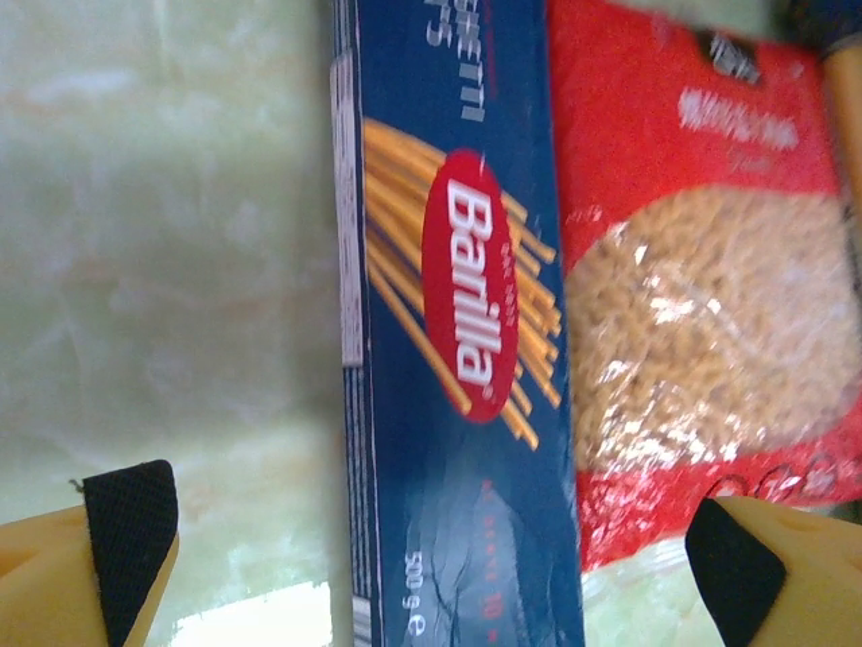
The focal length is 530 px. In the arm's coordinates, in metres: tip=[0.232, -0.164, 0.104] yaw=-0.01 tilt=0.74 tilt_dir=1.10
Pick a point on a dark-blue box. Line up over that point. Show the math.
Dark-blue box: at (465, 546)
Where the gripper would land: (353, 452)
Error right in the image ≈ 0.032 m
Error up in the image ≈ -0.027 m
Image right, in the arm's axes = (cos(yaw), sin(yaw)) = (cos(-0.01), sin(-0.01)) = (1.000, -0.010)
Image up, in the arm's axes = (-sin(yaw), cos(yaw)) = (0.010, 1.000)
Move = error right * image right + error up * image up = 0.032 * (1.000, -0.010) + (-0.027) * (0.010, 1.000) = (0.032, -0.027) m
Target = tip + move = (0.232, -0.164) + (0.032, -0.027) = (0.264, -0.191) m
Length of the move = sqrt(0.032^2 + (-0.027)^2) = 0.042 m
Lined up before the move (within 0.02 m)? 0.042 >= 0.02, so no
